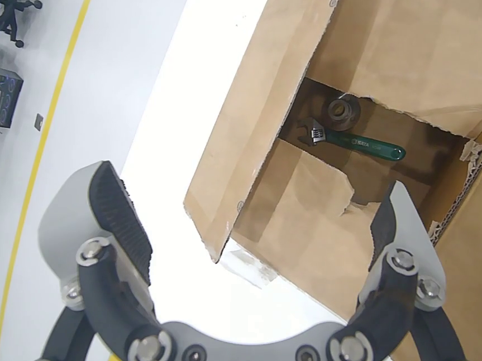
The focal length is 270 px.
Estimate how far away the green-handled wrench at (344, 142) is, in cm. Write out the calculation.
Physical size ≈ 13.2 cm
Edge pixels: (306, 130), (399, 160)
Size in the image = √((399 - 306)² + (160 - 130)²) = 98 px
Distance from the camera = focal length × physical size / size in the image = 270 × 13.2 / 98 = 36.4 cm
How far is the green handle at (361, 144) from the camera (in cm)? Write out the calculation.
Physical size ≈ 10.7 cm
Edge pixels: (325, 135), (404, 155)
Size in the image = √((404 - 325)² + (155 - 135)²) = 81 px
Distance from the camera = focal length × physical size / size in the image = 270 × 10.7 / 81 = 35.7 cm
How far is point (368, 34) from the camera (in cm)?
25.0
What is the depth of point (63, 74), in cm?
185.6
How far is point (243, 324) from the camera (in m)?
0.453
